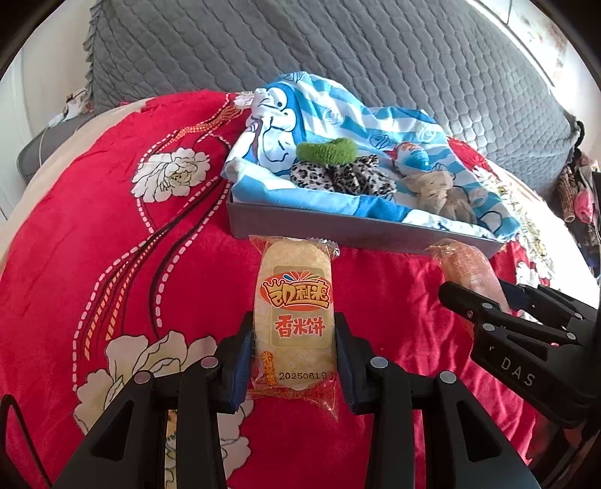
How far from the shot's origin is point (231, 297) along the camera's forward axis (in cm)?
15.8

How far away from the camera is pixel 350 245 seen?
198mm

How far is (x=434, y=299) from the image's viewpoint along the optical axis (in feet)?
0.579

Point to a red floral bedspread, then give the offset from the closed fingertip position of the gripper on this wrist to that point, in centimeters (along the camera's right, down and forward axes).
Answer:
(113, 233), offset (-16.0, -5.6, 2.5)

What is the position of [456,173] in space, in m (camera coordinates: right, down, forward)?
(0.232, -0.122, 0.261)

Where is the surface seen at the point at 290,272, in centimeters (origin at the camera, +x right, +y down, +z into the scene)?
(-0.3, 0.8, 11.6)

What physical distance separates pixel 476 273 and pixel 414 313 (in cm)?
6.0

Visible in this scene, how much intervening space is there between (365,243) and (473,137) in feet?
2.406

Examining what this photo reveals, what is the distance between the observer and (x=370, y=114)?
287mm

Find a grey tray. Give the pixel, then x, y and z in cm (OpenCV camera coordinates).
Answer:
[338, 230], at (3.3, -2.2, 18.2)

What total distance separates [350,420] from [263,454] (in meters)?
0.059

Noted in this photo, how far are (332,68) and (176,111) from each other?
377 mm

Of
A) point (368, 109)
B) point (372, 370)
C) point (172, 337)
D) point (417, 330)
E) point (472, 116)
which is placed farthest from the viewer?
point (472, 116)

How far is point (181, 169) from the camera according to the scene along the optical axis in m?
0.215

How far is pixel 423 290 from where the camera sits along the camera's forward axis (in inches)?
7.09

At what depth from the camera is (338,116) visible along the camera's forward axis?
29.1cm

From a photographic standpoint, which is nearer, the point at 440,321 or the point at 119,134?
the point at 440,321

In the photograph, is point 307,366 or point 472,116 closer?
point 307,366

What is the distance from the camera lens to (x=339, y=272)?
0.184 meters
